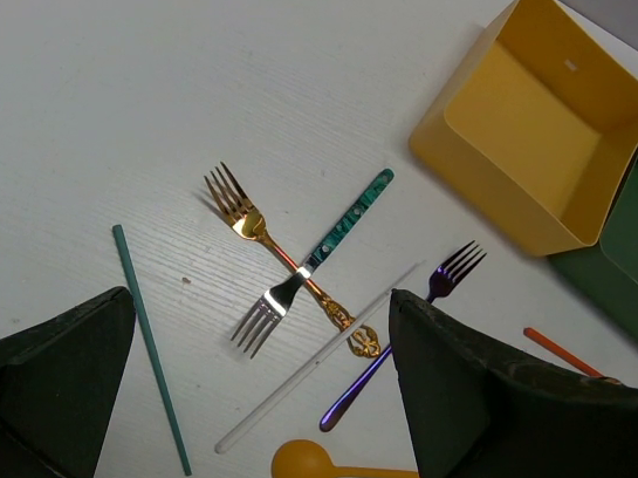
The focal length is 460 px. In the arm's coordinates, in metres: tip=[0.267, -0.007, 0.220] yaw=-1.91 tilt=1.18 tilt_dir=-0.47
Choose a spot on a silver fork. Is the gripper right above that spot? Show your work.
Silver fork: pixel (269, 309)
Where the gripper would land: (182, 340)
Error right in the image ≈ 0.066 m
Error up in the image ≈ 0.026 m
Image right, in the arm's axes = (cos(yaw), sin(yaw)) = (cos(-1.91), sin(-1.91)) = (-0.333, -0.943)
Image up, in the arm's axes = (-sin(yaw), cos(yaw)) = (0.943, -0.333)
Move = error right × image right + error up × image up = 0.066 × (-0.333, -0.943) + 0.026 × (0.943, -0.333) = (0.003, -0.071) m
Goal = tip + move = (0.267, -0.007) + (0.003, -0.071) = (0.270, -0.078) m
Distance to move = √(0.003² + (-0.071)²) = 0.071 m
Lined up (within 0.02 m)? 0.071 ≥ 0.02, so no
